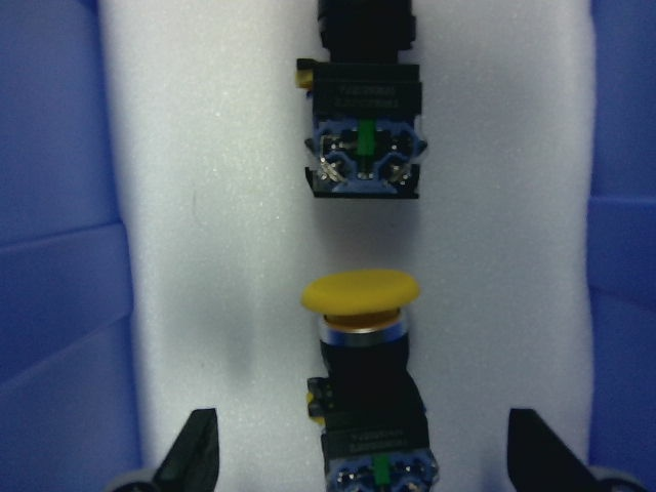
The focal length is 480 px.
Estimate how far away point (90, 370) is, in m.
0.147
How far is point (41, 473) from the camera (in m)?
0.121
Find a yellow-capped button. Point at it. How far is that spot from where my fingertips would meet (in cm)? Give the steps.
Where the fingertips would meet: pixel (367, 418), depth ≈ 16.0 cm
Yellow-capped button: pixel (354, 292), depth ≈ 15.5 cm
Ahead = object depth - fingertip depth = 15.5 - 16.0 = -0.5 cm
Right of the fingertips ≈ -0.5 cm
Down from the fingertips ≈ -4.3 cm
Straight-line distance = √(ahead² + right² + down²) = √((-0.5)² + (-0.5)² + (-4.3)²) = 4.4 cm
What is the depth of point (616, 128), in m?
0.158
